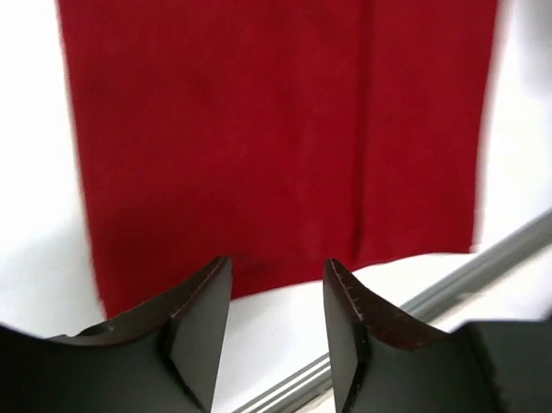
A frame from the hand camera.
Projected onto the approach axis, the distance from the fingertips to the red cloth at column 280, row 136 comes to 8 cm.
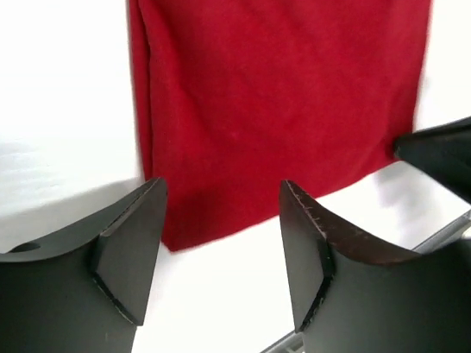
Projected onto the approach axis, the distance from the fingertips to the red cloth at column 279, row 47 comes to 10 cm.
